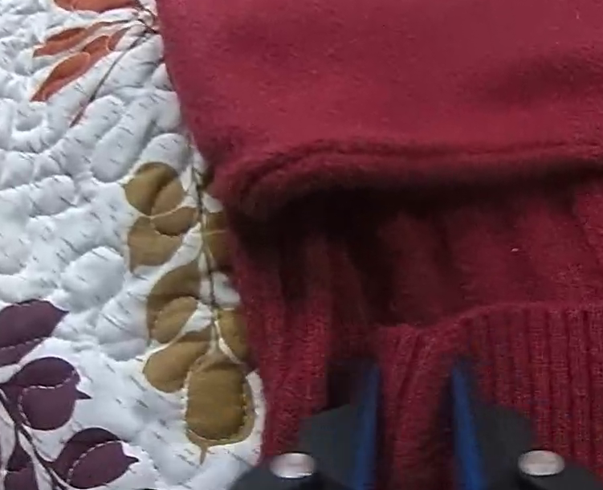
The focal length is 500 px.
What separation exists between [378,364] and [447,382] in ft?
0.058

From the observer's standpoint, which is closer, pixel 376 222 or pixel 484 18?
pixel 376 222

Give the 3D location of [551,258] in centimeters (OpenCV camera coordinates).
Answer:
(7.4, 0.4, 13.3)

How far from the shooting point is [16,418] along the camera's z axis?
12.3 cm

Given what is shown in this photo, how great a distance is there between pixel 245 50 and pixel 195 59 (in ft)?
0.062

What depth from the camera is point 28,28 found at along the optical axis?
0.205 m

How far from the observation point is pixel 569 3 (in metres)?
0.178

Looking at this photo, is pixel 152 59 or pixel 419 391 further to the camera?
pixel 152 59

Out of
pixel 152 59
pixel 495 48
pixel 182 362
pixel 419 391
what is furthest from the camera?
pixel 152 59

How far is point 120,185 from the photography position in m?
0.165

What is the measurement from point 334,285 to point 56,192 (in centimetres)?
10.8

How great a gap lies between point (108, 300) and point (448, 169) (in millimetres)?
110

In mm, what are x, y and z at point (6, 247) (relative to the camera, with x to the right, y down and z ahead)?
(-105, 1, 151)

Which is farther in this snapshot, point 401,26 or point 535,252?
point 401,26

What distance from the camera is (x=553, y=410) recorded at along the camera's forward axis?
0.110 meters

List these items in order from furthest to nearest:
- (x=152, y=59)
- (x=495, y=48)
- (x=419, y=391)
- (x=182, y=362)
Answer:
1. (x=152, y=59)
2. (x=495, y=48)
3. (x=182, y=362)
4. (x=419, y=391)

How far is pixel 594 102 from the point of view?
0.154 m

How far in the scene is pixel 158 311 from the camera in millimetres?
142

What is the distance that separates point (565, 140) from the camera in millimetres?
148

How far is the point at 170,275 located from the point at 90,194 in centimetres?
4.7

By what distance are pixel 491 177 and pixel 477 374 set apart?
0.062 meters

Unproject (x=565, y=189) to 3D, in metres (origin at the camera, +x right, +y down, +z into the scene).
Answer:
(0.085, -0.018, 0.143)

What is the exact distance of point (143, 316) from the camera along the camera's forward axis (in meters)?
0.141
